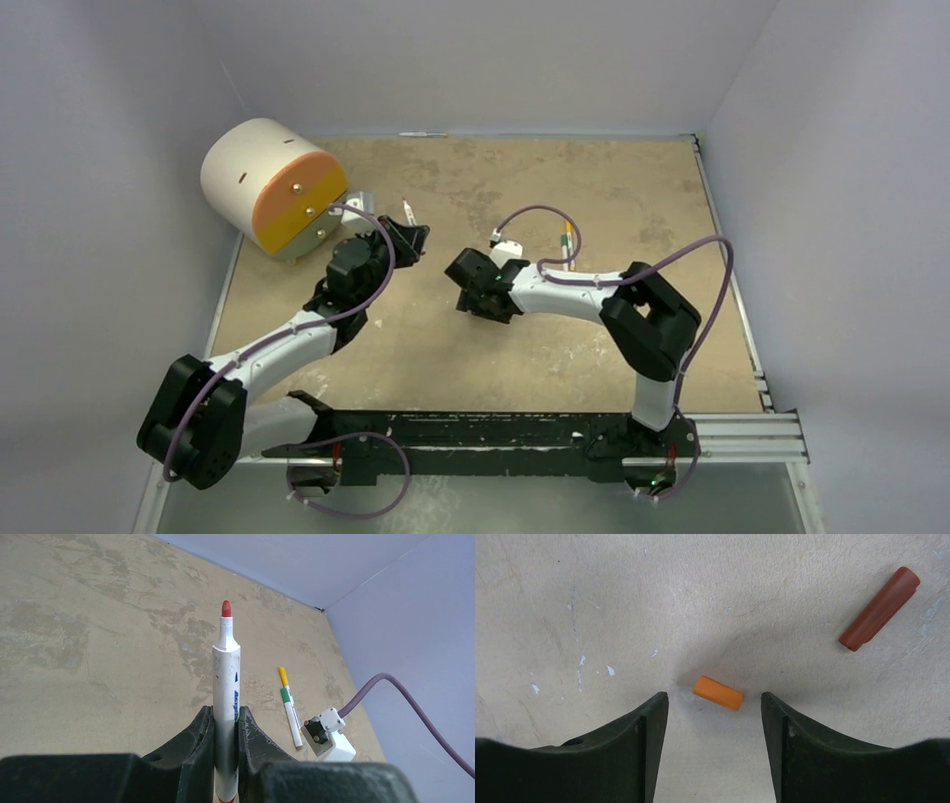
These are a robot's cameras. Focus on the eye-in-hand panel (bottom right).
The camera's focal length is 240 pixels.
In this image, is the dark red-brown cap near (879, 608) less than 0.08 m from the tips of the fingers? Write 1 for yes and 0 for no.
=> 0
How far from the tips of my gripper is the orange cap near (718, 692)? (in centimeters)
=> 0.4 cm.
